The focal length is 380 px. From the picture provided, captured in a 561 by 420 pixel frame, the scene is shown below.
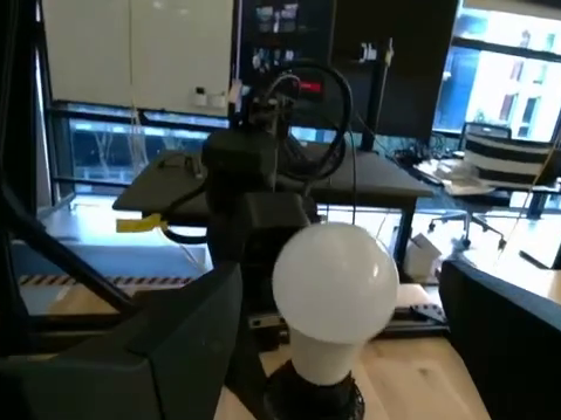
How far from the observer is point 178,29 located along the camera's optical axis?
247.4cm

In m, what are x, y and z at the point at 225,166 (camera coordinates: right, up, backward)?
(-0.043, 0.034, -0.306)

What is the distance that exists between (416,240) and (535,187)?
2.804 ft

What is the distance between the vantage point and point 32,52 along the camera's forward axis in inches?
96.81

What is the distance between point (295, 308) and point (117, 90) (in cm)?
280.1

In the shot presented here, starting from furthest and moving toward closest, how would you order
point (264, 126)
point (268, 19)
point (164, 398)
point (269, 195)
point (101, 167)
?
point (101, 167)
point (268, 19)
point (264, 126)
point (269, 195)
point (164, 398)

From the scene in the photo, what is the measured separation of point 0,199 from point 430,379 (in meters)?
0.67

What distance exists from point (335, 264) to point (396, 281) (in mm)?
36

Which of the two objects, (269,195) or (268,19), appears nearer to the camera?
(269,195)

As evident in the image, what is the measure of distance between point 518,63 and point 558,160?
162.4cm

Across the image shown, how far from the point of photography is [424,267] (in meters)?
2.47

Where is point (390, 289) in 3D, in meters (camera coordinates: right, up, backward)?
(0.051, -0.037, -0.171)

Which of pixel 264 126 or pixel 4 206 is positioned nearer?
pixel 264 126

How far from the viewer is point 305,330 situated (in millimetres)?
165

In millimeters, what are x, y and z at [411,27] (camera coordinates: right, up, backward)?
(1049, 1460, -2951)

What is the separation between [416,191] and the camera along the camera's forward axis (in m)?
0.96

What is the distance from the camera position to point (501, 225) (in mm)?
3355

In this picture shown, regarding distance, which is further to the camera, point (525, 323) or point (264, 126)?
point (264, 126)

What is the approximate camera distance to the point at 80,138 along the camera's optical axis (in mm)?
2814

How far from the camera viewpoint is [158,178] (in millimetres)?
1062

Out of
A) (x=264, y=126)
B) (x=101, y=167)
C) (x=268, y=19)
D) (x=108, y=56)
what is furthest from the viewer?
(x=101, y=167)

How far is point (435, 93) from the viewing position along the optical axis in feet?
10.20

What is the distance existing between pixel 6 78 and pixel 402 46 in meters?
2.72
